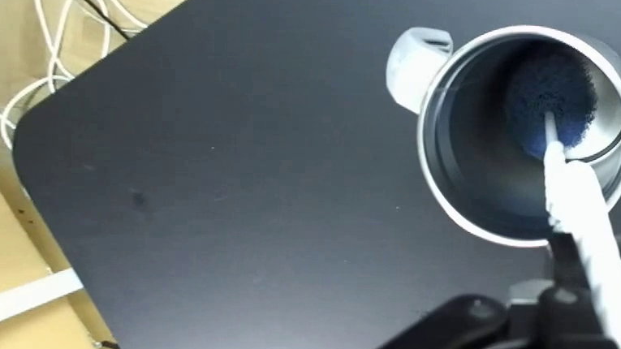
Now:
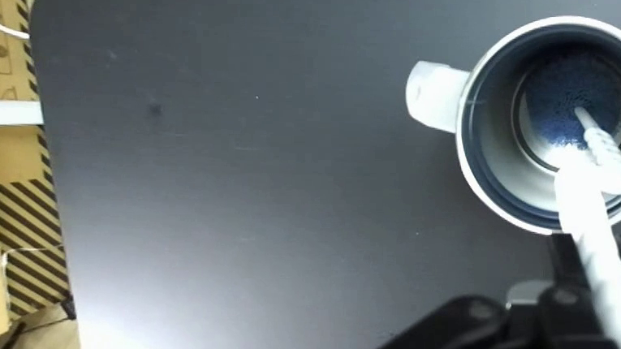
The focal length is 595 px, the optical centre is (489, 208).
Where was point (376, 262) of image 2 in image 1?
[375, 252]
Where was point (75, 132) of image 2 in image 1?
[87, 248]
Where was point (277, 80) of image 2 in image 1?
[223, 125]
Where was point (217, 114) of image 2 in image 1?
[189, 178]
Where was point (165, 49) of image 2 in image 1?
[125, 141]
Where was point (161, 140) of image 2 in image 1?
[156, 222]
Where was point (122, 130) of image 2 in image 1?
[122, 227]
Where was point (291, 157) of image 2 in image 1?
[263, 188]
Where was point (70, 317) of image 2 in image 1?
out of view
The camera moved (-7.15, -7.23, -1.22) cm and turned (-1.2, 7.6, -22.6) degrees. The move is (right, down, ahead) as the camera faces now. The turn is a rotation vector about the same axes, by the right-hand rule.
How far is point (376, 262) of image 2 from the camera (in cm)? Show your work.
In image 1: (375, 252)
Lens distortion: small
Without the rotation = (375, 252) rotated by (1.2, -7.6, 22.6) degrees = (287, 177)
Shift in x = 287 - 376 = -89 px
Pixels from centre = 287 - 489 = -202 px
Depth = (focal length · move right - pixels from centre · move ahead) / shift = (595 · (-7.15) - (-202) · (-1.22)) / (-89) = (-4254.25 - 246.44) / (-89) = -4500.69 / (-89) = 50.6 cm
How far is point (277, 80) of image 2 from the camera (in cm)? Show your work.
In image 1: (223, 125)
Lens distortion: small
Without the rotation = (223, 125) rotated by (1.2, -7.6, 22.6) degrees = (183, -13)
Shift in x = 183 - 277 = -94 px
Pixels from centre = 183 - 489 = -306 px
Depth = (focal length · move right - pixels from centre · move ahead) / shift = (595 · (-7.15) - (-306) · (-1.22)) / (-94) = (-4254.25 - 373.32) / (-94) = -4627.57 / (-94) = 49.2 cm
